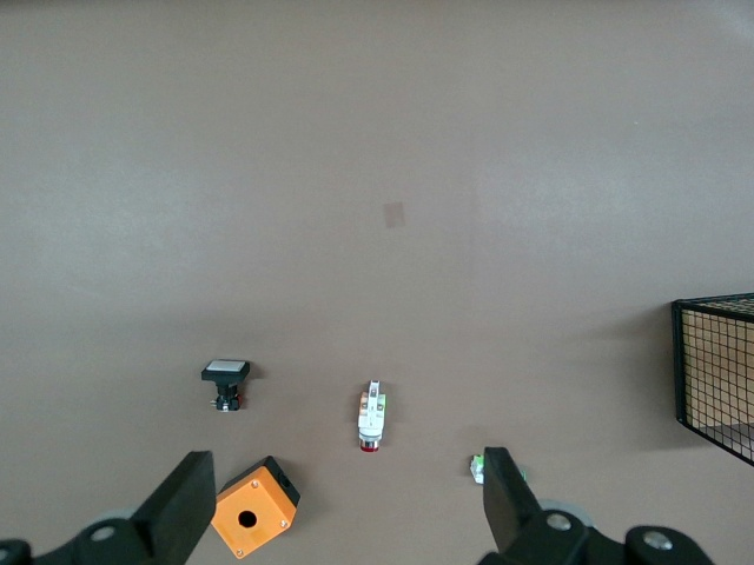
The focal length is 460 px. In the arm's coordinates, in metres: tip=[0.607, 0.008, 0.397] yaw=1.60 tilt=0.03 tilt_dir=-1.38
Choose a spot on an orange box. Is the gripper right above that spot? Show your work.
Orange box: pixel (255, 509)
Spot straight below the gripper: (381, 307)
Error right in the picture ~ -0.148 m
Error up in the picture ~ -0.224 m
Picture right, in the arm's axes = (cos(yaw), sin(yaw)) = (cos(1.60), sin(1.60)) = (-0.029, 1.000)
Picture up, in the arm's axes = (-sin(yaw), cos(yaw)) = (-1.000, -0.029)
Move = error right * picture right + error up * picture up = -0.148 * (-0.029, 1.000) + (-0.224) * (-1.000, -0.029) = (0.228, -0.142) m
Target = tip + move = (0.607, 0.008) + (0.228, -0.142) = (0.835, -0.134) m
Length of the move = sqrt(0.228**2 + (-0.142)**2) = 0.269 m
Lined up (within 0.02 m)? 0.269 >= 0.02, so no
